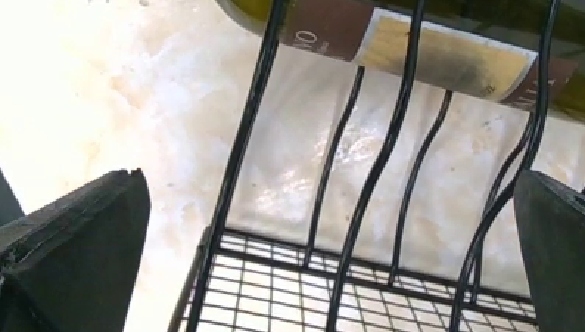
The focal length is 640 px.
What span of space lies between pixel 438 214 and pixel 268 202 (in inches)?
3.27

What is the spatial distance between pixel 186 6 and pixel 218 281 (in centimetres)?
13.4

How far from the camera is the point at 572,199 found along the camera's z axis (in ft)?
0.38

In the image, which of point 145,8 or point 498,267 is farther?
point 498,267

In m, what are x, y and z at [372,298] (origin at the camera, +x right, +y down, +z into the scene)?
(0.040, 0.065, 0.324)

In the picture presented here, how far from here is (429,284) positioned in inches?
12.73

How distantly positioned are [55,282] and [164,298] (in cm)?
22.6

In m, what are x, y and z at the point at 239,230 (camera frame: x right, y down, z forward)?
(-0.025, 0.030, 0.315)

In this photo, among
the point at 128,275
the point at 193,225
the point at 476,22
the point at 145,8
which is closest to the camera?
the point at 128,275

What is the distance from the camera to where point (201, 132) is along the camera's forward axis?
304 millimetres

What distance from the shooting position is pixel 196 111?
0.30m

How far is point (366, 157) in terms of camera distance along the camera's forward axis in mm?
306

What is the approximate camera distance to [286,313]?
32.9 centimetres

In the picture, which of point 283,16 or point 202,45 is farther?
point 202,45

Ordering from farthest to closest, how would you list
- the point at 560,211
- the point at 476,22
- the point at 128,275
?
the point at 476,22
the point at 128,275
the point at 560,211

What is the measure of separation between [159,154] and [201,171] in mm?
21

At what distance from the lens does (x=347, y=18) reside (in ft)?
0.70

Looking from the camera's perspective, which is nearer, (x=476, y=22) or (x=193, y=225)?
(x=476, y=22)

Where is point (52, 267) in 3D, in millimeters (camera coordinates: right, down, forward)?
(-37, 16, 105)

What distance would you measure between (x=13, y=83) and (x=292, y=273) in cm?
15.8

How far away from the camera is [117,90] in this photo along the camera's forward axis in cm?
30.0

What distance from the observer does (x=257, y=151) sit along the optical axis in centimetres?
30.5

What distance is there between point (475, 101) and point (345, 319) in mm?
127
